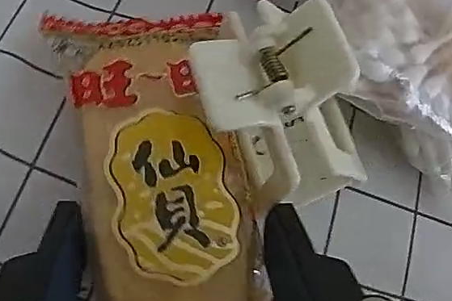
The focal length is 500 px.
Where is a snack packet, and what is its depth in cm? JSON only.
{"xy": [175, 236], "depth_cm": 10.3}
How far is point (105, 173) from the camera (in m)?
0.109
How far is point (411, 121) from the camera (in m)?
0.126
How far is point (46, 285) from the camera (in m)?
0.085
